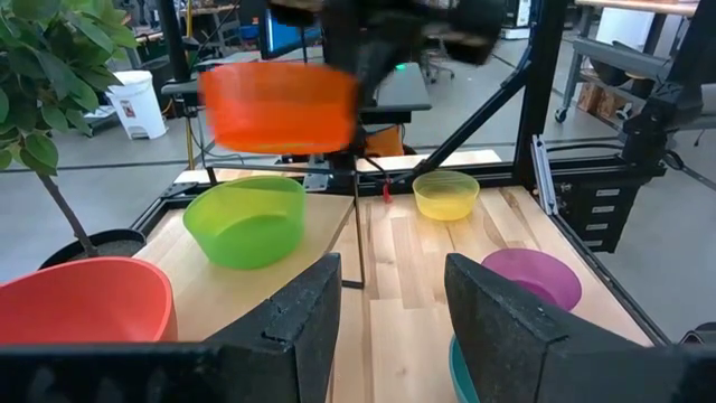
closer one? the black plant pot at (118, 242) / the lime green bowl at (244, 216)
lime green bowl
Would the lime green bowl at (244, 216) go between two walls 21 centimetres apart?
Yep
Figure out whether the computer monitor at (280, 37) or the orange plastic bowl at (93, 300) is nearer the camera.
orange plastic bowl
